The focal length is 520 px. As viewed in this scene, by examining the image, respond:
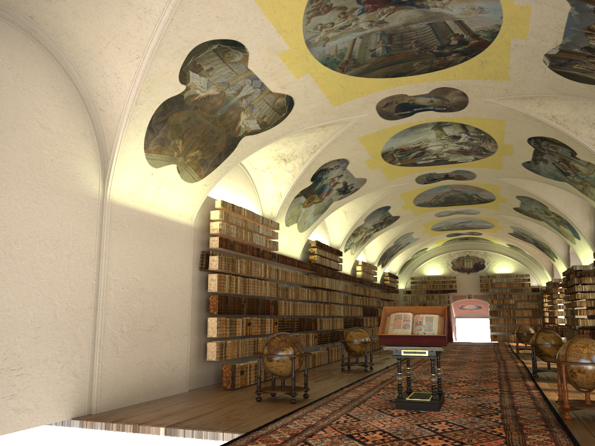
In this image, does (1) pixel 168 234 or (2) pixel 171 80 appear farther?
(1) pixel 168 234

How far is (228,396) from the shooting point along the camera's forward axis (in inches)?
458

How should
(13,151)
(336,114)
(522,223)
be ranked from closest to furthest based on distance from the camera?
(13,151), (336,114), (522,223)

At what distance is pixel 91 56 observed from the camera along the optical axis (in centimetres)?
919

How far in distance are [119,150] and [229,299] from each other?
16.5 feet

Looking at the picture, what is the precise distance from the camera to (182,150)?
1156cm

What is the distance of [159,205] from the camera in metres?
11.7

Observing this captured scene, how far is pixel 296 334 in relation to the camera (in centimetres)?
1835

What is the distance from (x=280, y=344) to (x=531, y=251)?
96.7ft

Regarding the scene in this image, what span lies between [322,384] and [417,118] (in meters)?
8.01

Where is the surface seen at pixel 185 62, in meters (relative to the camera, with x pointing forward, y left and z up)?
(9.66, 2.11, 3.21)

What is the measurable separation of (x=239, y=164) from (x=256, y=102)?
419 cm

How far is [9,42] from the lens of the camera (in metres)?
8.32

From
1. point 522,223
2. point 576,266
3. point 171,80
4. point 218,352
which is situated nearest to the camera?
point 171,80

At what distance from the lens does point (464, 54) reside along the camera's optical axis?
1120cm

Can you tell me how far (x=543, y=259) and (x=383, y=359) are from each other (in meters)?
19.2

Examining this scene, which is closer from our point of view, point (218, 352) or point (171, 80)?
point (171, 80)

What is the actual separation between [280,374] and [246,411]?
1.39 meters

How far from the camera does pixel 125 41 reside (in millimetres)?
8928

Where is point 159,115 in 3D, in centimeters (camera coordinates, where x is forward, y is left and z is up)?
(1033, 277, 237)

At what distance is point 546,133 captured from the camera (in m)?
14.3

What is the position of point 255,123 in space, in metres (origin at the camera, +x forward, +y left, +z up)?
(12.66, 1.02, 2.69)

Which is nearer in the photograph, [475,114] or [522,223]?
[475,114]
